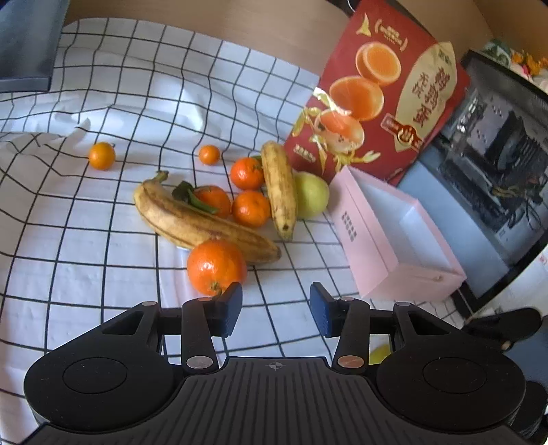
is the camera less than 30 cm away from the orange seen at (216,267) Yes
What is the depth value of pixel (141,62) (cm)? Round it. Approximately 27 cm
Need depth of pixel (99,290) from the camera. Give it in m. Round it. Approximately 0.16 m
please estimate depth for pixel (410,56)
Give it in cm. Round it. Approximately 31 cm
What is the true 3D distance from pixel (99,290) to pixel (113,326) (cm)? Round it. Approximately 13 cm
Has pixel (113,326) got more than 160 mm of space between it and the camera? No
